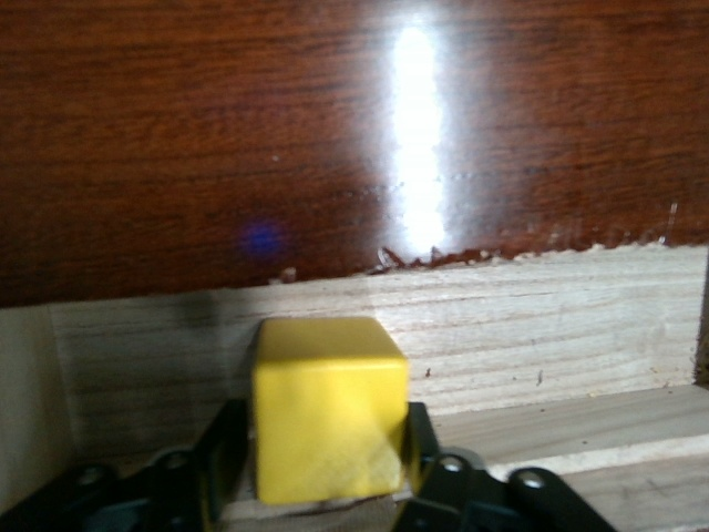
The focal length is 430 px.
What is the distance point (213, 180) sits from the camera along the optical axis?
8.4cm

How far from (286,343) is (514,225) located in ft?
0.290

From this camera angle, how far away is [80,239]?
81 mm

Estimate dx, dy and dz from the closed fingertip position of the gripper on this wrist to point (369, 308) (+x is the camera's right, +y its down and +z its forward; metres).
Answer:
(0.016, -0.042, 0.021)

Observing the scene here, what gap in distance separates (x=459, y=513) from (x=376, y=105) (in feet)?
0.286

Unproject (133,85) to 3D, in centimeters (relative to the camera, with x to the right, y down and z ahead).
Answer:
(-4.1, -3.4, 7.9)

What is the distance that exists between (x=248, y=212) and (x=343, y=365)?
67 millimetres

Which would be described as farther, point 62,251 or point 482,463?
point 482,463

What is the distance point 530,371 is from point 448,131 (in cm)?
14.9

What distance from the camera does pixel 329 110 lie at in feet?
0.279

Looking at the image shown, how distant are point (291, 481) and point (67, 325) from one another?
0.355ft

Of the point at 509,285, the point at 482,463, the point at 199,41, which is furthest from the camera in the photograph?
the point at 509,285

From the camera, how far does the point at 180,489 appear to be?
104mm

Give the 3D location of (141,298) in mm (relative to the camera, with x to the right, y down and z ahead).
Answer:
(-86, 12, 169)

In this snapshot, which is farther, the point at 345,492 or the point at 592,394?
the point at 592,394

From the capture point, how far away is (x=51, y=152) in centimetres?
7.8

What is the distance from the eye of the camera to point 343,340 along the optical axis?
15.4cm

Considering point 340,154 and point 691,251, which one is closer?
point 340,154

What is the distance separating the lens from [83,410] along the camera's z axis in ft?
0.566

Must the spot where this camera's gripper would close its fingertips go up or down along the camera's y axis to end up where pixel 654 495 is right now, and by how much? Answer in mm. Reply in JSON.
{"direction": "down", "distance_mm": 25}

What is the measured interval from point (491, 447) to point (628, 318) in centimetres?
9.5

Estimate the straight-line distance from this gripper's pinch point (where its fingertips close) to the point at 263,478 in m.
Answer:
0.036

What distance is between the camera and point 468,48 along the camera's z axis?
0.088 metres

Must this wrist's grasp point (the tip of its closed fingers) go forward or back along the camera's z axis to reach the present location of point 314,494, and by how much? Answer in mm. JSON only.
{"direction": "back", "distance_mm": 27}

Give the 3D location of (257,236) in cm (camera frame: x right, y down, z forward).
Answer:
(-2.0, -0.6, 8.7)

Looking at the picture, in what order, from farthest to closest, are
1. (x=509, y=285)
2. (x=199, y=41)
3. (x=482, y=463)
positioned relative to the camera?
(x=509, y=285) > (x=482, y=463) > (x=199, y=41)

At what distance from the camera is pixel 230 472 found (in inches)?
5.43
